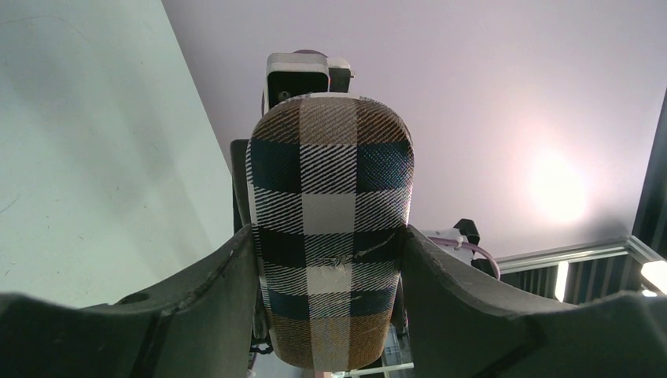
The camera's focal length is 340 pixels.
Quick one: the wall at <488, 94> or the spot at <147, 82>, which is farther out from the camera? The wall at <488, 94> is deeper.
i need the depth for the plaid case at <330, 237>
I need it in m. The depth is 0.128 meters.
camera distance: the spot at <241, 92> less than the spot at <176, 42>? No.
The spot at <317, 132> is how far from the camera in m? It's roughly 0.116 meters from the lens.
I need to know which is nearer the camera, the spot at <597, 281> or the spot at <254, 189>. The spot at <254, 189> is closer.
How far does the spot at <561, 39> sit from the plaid case at <330, 237> in m? About 0.753 meters, straight-line.
Checking: how far is the wall at <488, 94> from the spot at <597, 281> in m? It's about 3.034 meters.
Range to the spot at <561, 39> in m? Maybe 0.651 meters.
